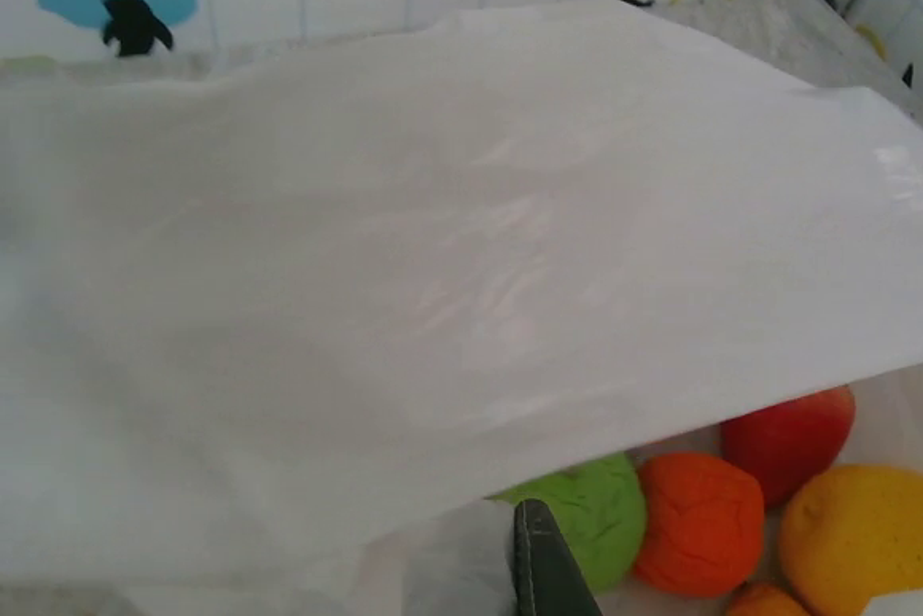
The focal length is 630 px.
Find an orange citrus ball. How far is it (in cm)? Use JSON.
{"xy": [702, 548], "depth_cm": 24.6}
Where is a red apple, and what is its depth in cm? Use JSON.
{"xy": [786, 443], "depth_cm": 29.0}
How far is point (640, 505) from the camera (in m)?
0.248
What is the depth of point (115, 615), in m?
0.240
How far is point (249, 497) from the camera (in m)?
0.227
